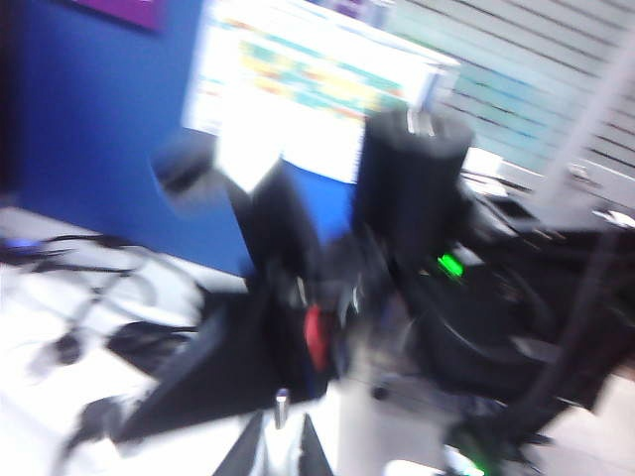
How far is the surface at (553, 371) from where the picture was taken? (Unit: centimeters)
Roughly 45.6 centimetres.
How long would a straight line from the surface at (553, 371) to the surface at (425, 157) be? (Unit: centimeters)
Roughly 34.6 centimetres.
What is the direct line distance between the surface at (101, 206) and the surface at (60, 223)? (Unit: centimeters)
Roughly 8.7 centimetres.
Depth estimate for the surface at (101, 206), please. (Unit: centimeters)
Roughly 75.4 centimetres.
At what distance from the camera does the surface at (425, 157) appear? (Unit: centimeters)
Roughly 21.7 centimetres.
